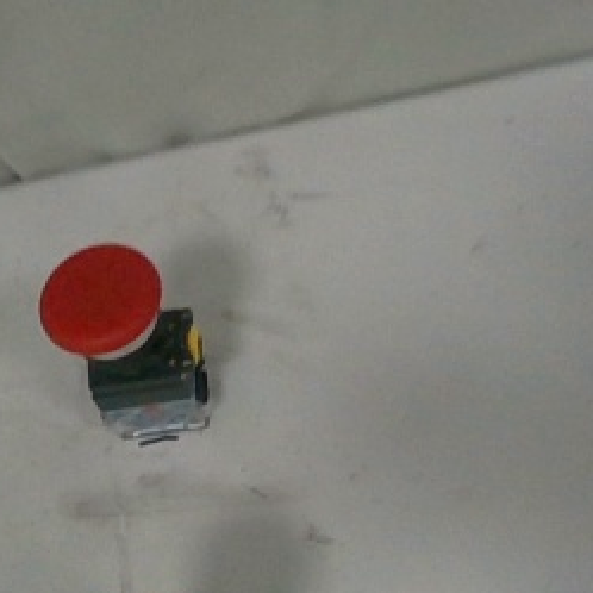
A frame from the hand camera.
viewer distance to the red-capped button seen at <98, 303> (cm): 29
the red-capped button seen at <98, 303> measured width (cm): 4
